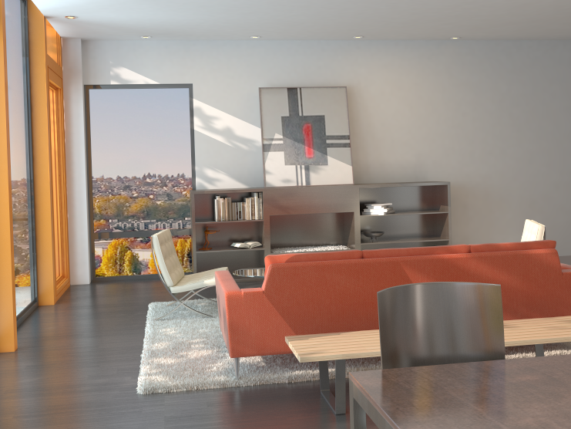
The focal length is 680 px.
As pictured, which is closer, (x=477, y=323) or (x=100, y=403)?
(x=477, y=323)

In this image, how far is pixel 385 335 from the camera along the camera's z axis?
2.49 meters

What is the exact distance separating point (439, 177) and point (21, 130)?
562cm

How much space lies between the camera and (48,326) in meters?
6.45

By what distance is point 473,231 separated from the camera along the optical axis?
32.2ft

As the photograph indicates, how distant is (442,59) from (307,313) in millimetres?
6163

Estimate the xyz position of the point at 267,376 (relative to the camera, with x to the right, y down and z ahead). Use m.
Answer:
(-0.12, 1.07, 4.61)

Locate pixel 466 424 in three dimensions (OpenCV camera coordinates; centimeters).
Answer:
(49, 57, 189)

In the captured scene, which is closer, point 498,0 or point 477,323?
point 477,323

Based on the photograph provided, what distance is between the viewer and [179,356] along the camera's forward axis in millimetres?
5173

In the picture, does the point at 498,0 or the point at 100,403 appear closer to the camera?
the point at 100,403

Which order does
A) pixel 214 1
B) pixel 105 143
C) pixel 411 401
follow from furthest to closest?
pixel 105 143 > pixel 214 1 > pixel 411 401

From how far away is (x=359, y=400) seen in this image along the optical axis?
7.44 feet

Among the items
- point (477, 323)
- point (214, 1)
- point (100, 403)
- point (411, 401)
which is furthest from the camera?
point (214, 1)

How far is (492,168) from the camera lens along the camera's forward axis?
32.2ft

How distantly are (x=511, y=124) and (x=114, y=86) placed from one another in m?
5.60

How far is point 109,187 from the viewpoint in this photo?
29.5 ft

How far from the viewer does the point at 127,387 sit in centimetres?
458

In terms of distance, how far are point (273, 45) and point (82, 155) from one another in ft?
9.59

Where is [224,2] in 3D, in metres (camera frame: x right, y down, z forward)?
(-0.63, -2.19, 6.98)

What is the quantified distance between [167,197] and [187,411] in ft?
17.4

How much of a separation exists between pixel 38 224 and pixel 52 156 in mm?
1148

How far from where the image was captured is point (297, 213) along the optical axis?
28.5 feet
